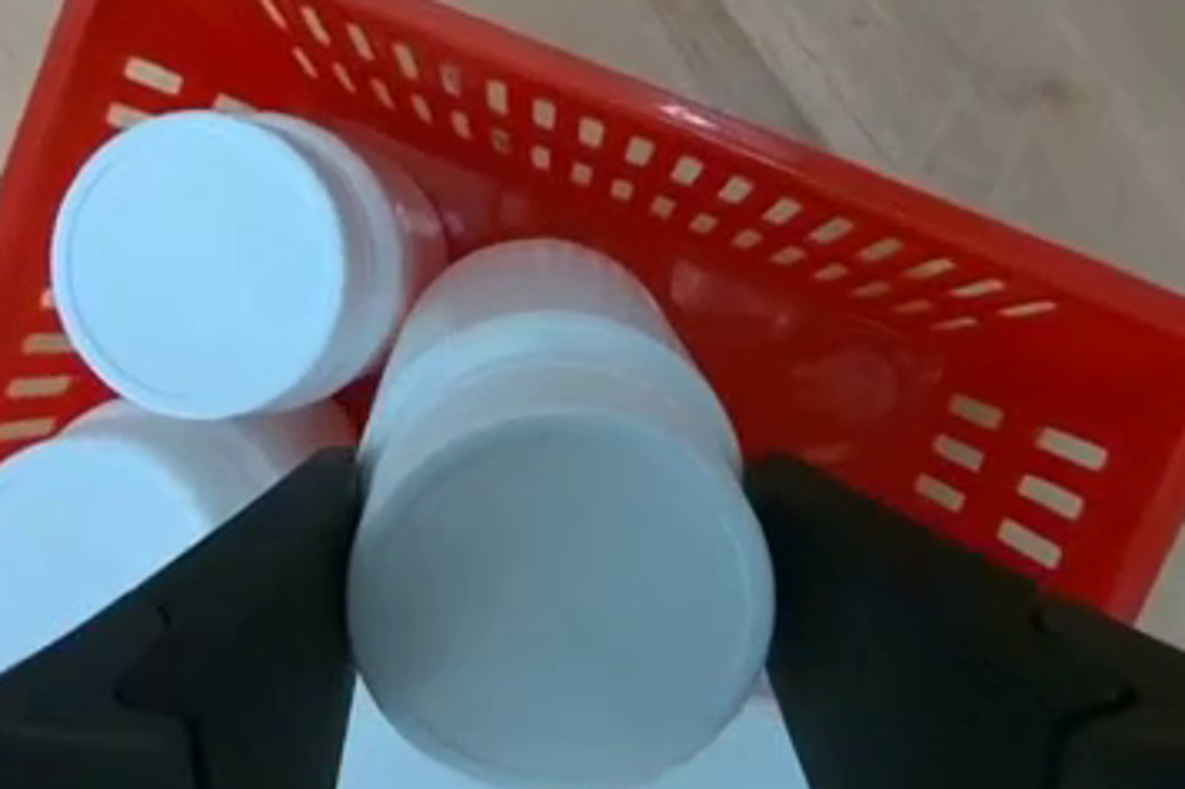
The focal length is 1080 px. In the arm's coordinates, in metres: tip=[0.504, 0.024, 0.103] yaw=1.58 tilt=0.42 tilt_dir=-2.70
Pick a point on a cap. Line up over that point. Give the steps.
Cap: pixel (557, 421)
Where the gripper would land: (558, 497)
Error right in the picture ~ 0.002 m
Error up in the picture ~ 0.009 m
Picture right, in the arm's axes = (cos(yaw), sin(yaw)) = (cos(1.58), sin(1.58)) = (-0.009, 1.000)
Picture up, in the arm's axes = (-sin(yaw), cos(yaw)) = (-1.000, -0.009)
Move = error right * picture right + error up * picture up = 0.002 * (-0.009, 1.000) + 0.009 * (-1.000, -0.009) = (-0.009, 0.002) m
New position = tip + move = (0.504, 0.024) + (-0.009, 0.002) = (0.495, 0.026) m
Length of the move = sqrt((-0.009)**2 + 0.002**2) = 0.009 m
Lined up before moving (within 0.02 m)? 0.009 < 0.02, so yes
